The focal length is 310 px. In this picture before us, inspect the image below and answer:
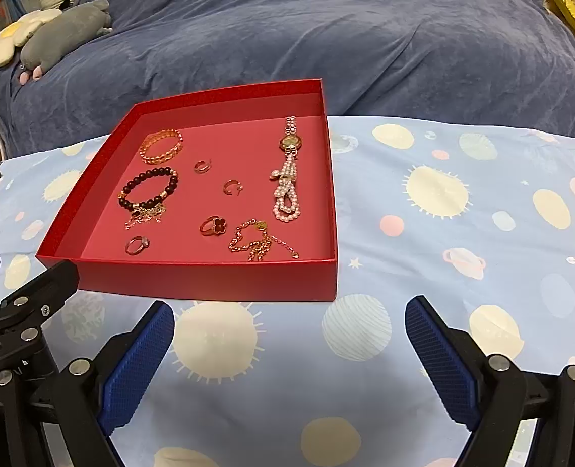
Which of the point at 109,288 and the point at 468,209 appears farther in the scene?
the point at 468,209

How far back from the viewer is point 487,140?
0.304 metres

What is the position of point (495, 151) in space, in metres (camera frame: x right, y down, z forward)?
(0.241, -0.090, 0.291)

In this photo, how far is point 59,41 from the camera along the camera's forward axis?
74.7cm

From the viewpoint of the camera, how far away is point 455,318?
0.185m

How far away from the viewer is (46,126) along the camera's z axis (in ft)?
2.608

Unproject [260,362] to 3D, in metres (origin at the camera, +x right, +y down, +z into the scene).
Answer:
(-0.017, 0.084, 0.188)

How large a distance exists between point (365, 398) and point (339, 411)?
0.017 meters

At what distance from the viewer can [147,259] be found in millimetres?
246

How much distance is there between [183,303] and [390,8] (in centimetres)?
93.3

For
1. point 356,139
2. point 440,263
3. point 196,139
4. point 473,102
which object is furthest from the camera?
point 473,102

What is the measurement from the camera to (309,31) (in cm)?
63.1

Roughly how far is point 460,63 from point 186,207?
74.1cm

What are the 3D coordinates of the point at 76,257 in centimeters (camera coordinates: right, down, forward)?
(-20.1, 2.6, 24.6)

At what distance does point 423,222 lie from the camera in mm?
242

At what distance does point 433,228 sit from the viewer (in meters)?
0.236

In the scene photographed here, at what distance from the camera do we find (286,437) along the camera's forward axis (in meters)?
0.156

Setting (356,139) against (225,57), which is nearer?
(356,139)

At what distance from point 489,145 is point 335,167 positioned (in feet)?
0.638

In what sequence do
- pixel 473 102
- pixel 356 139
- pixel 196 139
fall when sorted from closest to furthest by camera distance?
pixel 356 139
pixel 196 139
pixel 473 102

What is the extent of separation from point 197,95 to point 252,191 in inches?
6.06

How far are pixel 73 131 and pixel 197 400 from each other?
1.012 metres

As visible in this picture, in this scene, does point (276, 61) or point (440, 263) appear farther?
point (276, 61)
